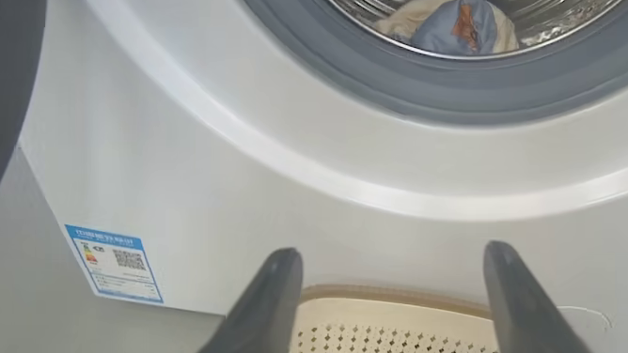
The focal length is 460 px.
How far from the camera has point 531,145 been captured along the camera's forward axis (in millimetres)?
317

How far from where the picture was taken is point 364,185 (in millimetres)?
362

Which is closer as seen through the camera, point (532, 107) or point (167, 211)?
point (532, 107)

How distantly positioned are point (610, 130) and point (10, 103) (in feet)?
1.17

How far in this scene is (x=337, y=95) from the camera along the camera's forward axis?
326 mm

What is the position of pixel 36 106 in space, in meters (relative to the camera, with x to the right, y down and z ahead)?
(-0.188, -0.047, 0.359)

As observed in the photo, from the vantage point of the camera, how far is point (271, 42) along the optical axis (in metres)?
0.31

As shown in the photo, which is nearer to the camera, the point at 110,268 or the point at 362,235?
the point at 362,235

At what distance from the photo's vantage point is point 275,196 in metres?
0.37

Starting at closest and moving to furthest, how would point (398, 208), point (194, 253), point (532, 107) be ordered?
point (532, 107), point (398, 208), point (194, 253)

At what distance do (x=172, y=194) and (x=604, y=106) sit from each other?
1.083 feet

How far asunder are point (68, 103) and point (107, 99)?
0.03 m

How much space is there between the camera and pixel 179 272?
0.46 meters

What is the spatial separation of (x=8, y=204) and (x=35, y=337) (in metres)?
0.21

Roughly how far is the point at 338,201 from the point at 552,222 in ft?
0.55

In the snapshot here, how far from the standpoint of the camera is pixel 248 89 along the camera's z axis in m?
0.34

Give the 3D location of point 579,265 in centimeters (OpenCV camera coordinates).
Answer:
(22.9, 7.7, 36.0)

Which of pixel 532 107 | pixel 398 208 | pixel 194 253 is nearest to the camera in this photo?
pixel 532 107

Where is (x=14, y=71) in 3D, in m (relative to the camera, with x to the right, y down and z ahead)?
(-0.142, -0.050, 0.252)

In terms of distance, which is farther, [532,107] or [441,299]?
[441,299]

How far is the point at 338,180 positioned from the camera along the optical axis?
36.1 cm

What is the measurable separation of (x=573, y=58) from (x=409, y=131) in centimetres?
12.2

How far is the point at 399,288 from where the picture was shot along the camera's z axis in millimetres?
415
